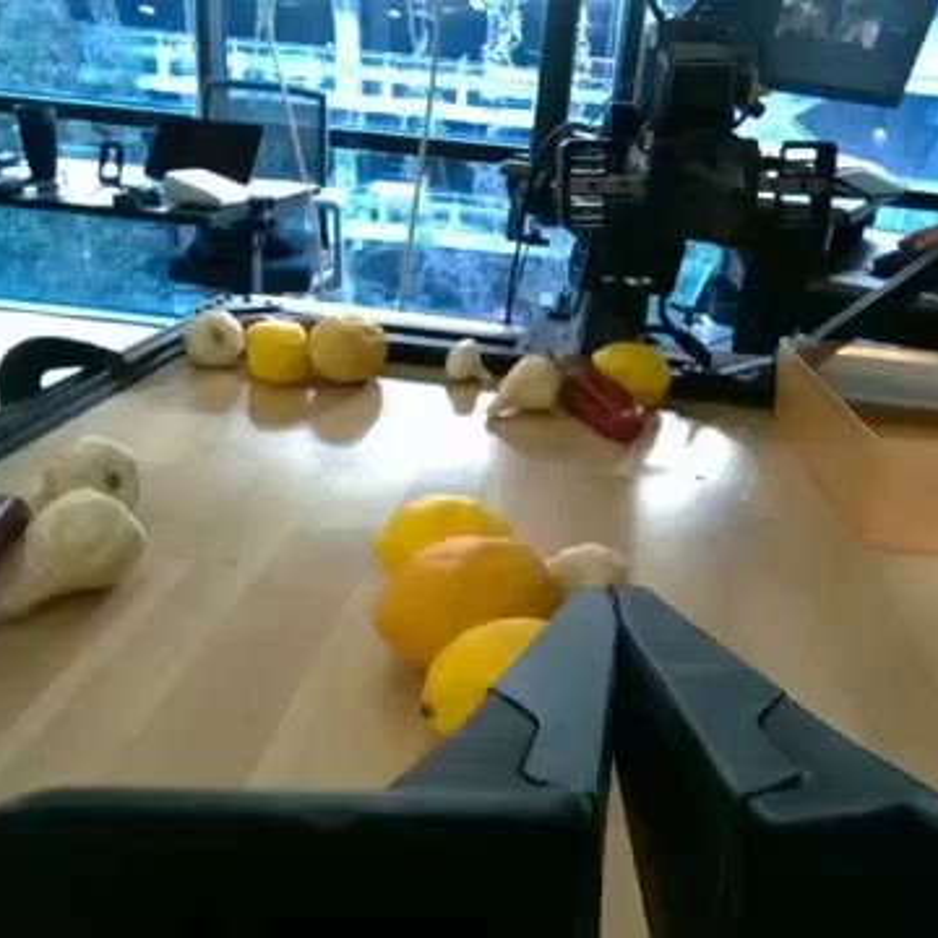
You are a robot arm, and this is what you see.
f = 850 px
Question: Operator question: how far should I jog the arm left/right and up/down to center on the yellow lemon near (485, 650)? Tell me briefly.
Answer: 29 mm to the left and 110 mm down.

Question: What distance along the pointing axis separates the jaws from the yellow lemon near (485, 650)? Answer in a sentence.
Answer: That'd be 173 mm.

